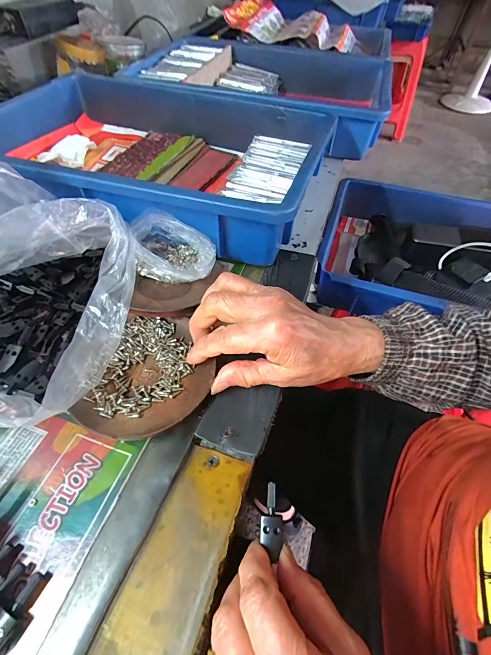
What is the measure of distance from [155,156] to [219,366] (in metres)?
0.368

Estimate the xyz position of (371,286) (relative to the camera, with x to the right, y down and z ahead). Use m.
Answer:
(0.168, -0.055, 0.435)

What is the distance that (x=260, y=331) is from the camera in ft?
0.720

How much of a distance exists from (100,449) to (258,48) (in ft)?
2.683

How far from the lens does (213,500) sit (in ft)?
0.713

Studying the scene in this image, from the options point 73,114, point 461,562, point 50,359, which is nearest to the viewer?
point 461,562

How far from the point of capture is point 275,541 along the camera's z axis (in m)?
0.190

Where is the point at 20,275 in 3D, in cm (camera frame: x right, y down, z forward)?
(-21.3, -4.9, 30.6)

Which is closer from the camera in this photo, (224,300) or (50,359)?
(224,300)

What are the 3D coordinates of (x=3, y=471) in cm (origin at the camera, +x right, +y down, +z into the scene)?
(-16.7, 9.9, 22.4)

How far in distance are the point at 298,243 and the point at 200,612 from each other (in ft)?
1.139

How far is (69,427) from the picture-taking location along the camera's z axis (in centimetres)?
24.3

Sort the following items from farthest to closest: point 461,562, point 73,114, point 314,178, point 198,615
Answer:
point 73,114 → point 314,178 → point 461,562 → point 198,615

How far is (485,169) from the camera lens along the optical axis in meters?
1.925

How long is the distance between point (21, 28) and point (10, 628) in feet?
2.517

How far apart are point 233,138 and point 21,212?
1.293 ft

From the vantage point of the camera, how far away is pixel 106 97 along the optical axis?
533 millimetres

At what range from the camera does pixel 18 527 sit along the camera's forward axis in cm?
20.5

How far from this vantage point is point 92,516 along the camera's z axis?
207 millimetres

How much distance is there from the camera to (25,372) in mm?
262

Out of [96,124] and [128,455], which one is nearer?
[128,455]

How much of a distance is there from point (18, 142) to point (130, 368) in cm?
43.0

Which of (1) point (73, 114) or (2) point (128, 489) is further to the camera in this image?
(1) point (73, 114)
